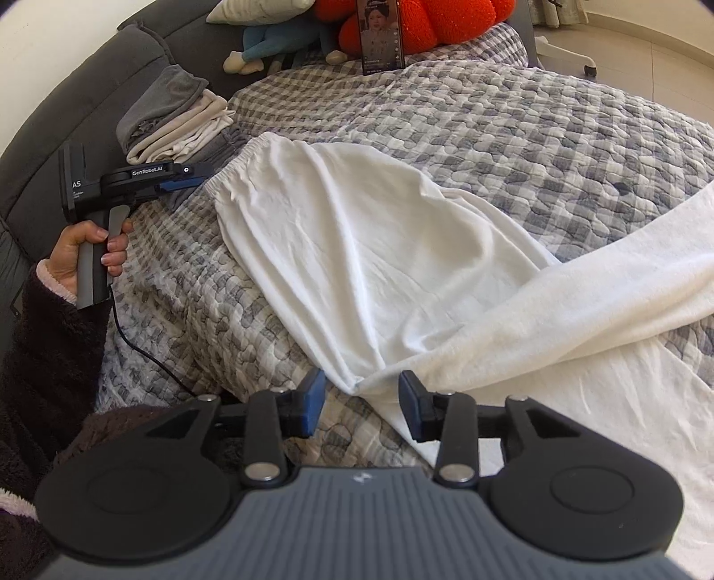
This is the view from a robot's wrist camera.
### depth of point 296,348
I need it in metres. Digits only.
0.227

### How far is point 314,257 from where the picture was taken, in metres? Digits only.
0.270

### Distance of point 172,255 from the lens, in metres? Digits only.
0.406

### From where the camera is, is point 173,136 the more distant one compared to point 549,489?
yes

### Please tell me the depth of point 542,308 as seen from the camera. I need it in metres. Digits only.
0.162

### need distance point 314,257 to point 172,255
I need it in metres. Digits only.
0.261

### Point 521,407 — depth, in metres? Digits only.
0.081

